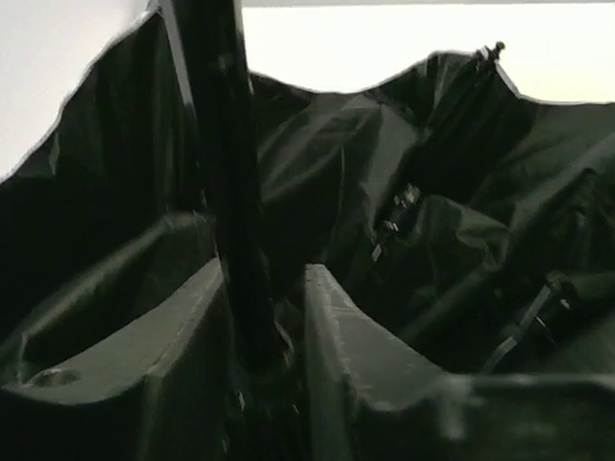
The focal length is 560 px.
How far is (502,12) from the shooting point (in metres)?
0.637

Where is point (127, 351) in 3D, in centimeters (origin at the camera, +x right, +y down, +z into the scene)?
(-2.8, 1.9, 8.5)

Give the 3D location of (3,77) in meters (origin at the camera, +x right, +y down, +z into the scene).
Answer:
(-0.313, -0.157, 0.551)

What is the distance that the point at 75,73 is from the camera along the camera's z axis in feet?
2.153

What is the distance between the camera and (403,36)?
64.6 cm

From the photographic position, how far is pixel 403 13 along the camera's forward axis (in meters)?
0.664

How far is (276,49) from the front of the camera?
0.674 metres

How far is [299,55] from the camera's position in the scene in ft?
2.170

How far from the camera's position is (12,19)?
55.4cm

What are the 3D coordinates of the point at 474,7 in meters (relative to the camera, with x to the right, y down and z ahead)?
(0.195, -0.262, 0.648)

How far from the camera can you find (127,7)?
74.3cm

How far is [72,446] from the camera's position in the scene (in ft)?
0.159

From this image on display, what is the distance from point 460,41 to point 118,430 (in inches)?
25.46

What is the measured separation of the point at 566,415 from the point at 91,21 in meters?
0.755

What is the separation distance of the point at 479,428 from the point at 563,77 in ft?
2.058

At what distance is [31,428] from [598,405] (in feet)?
0.133
